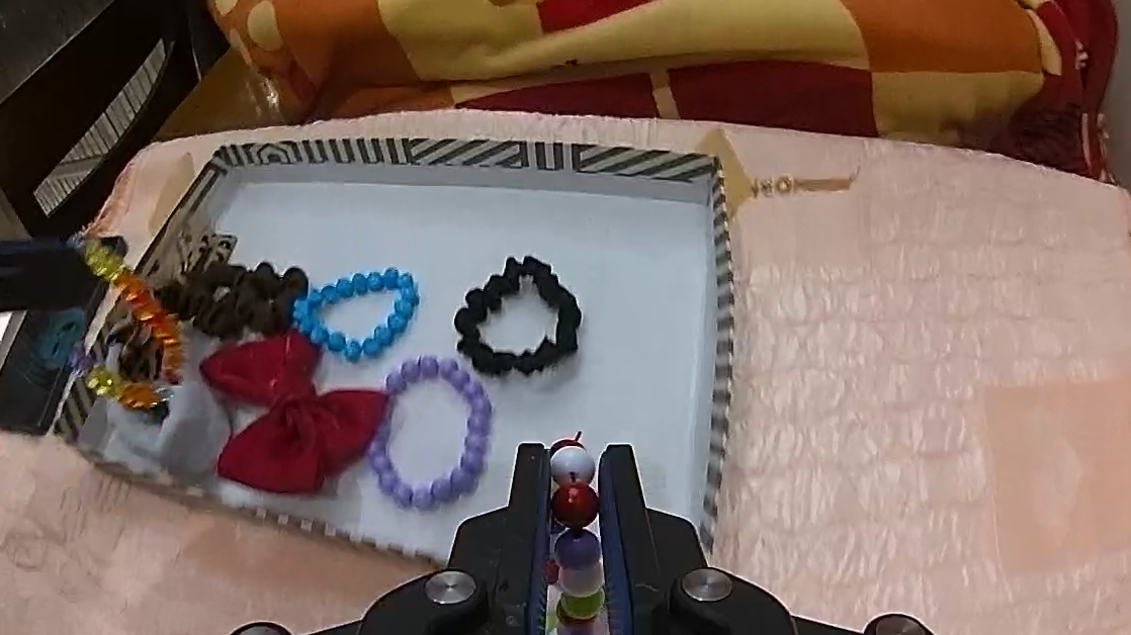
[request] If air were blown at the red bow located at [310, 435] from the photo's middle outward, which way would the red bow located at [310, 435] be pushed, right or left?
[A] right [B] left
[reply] B
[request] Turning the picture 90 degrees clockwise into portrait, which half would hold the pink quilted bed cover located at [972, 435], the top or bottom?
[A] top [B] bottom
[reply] B
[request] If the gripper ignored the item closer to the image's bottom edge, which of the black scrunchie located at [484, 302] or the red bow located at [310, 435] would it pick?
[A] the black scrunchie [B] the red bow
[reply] A
